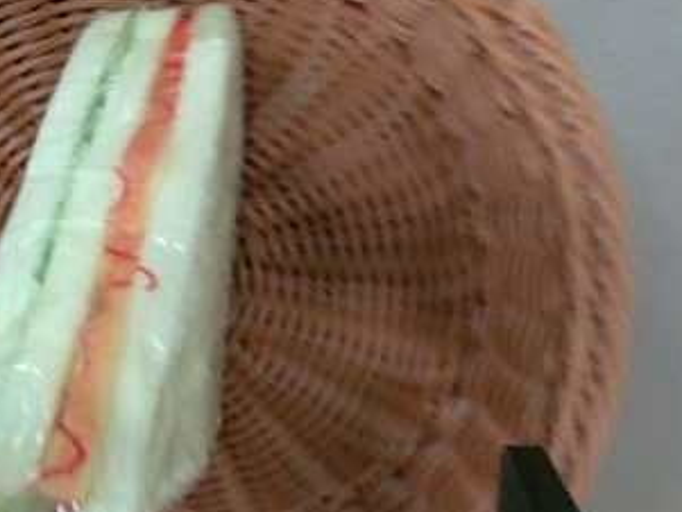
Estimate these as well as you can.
Depth estimate for the sandwich at x=109, y=279, please. 21.0 cm
Guess how far the basket at x=490, y=211 is from the lens. 27.0 cm
Depth to point x=62, y=334, please. 20.4 cm
What distance separates point x=377, y=458 from the camera? 30.5 cm
is point x=39, y=245 closer than 29 cm to the camera
Answer yes or no. Yes
